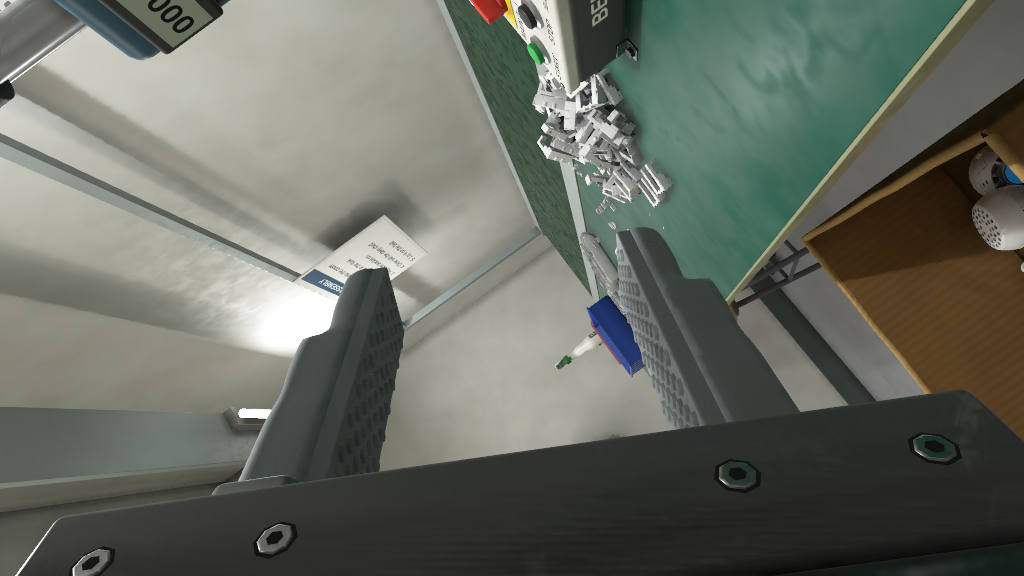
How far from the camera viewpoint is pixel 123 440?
1.44 meters

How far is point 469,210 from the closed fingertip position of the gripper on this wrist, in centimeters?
211.1

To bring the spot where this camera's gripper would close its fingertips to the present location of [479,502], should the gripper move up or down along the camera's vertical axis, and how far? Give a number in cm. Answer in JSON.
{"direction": "down", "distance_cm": 2.5}

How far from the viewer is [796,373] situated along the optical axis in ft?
9.36

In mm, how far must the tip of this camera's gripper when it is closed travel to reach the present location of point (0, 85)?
235

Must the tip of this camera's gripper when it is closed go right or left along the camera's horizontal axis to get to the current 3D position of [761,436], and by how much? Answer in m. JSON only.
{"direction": "right", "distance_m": 0.030}

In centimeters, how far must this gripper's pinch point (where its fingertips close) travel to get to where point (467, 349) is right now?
298.4

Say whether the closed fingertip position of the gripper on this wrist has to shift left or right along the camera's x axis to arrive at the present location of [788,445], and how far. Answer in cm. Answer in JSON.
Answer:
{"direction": "right", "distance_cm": 3.2}

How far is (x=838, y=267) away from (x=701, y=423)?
80.1 centimetres

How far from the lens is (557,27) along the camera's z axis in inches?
18.19

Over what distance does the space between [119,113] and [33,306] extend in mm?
546

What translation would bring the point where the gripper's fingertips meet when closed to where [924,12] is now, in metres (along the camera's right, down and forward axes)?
(0.162, -0.106, 0.088)

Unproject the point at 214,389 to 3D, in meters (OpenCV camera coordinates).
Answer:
(-1.026, 0.350, 2.234)

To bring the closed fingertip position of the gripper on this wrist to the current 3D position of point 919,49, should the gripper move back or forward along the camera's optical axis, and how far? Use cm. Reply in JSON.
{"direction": "forward", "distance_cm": 10.2}

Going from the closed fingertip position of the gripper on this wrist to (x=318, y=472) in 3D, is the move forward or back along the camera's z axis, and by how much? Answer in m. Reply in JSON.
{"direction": "back", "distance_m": 0.065}

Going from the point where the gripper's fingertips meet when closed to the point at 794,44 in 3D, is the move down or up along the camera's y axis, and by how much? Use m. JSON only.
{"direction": "up", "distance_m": 0.126}

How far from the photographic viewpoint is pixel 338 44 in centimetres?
125.3

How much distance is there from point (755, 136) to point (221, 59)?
998 millimetres

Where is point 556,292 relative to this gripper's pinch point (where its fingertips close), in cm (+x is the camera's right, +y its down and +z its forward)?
(21.5, 2.3, 294.6)

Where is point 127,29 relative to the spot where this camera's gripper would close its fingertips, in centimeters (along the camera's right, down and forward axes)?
(-14.5, -9.7, 8.3)
